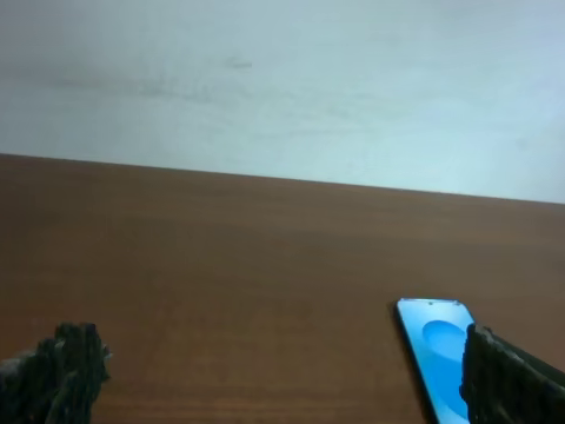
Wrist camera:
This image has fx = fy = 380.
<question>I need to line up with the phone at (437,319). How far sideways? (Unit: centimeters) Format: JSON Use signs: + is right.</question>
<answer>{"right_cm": 14.3}</answer>
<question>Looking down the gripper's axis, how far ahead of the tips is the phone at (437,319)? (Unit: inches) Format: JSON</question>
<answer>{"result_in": 8.5}</answer>
